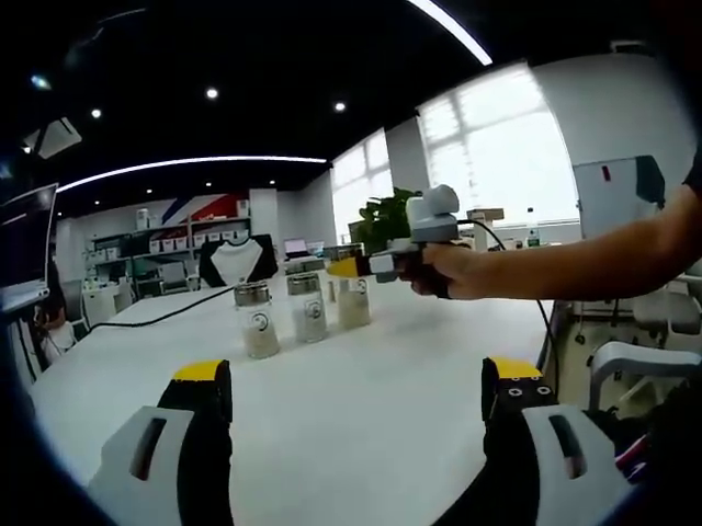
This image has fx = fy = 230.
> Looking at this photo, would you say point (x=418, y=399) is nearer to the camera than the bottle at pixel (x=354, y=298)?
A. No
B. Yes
B. Yes
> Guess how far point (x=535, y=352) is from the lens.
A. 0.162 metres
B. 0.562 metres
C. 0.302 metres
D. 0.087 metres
A. 0.162 metres
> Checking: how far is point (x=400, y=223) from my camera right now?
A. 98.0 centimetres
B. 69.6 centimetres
A. 98.0 centimetres
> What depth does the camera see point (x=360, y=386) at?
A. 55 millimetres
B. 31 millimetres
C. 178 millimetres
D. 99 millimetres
C. 178 millimetres
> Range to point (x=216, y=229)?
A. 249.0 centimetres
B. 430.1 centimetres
B. 430.1 centimetres
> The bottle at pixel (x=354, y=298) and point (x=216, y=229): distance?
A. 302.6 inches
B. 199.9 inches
B. 199.9 inches
